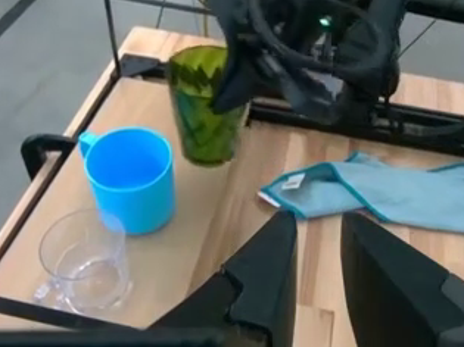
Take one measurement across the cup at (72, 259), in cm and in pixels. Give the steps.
Actual size ≈ 9.9 cm
Endpoints: (40, 257), (127, 264)
Size in pixels = √((127 - 40)² + (264 - 257)²) = 87 px
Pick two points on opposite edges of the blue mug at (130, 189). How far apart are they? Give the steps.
Actual size ≈ 12.5 cm
Endpoints: (122, 128), (136, 234)
Size in pixels = √((136 - 122)² + (234 - 128)²) = 107 px
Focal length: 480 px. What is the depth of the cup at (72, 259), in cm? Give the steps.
Distance from the camera = focal length × actual size / size in pixels = 480 × 9.9 / 87 = 54.6 cm
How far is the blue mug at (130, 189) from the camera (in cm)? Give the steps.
Distance from the camera = focal length × actual size / size in pixels = 480 × 12.5 / 107 = 56.1 cm
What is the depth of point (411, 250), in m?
0.084
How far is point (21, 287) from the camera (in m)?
0.506
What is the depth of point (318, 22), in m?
0.406
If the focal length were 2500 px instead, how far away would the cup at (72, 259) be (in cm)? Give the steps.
Distance from the camera = focal length × actual size / size in pixels = 2500 × 9.9 / 87 = 284.5 cm
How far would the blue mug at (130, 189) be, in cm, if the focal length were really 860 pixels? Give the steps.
Distance from the camera = focal length × actual size / size in pixels = 860 × 12.5 / 107 = 100.5 cm
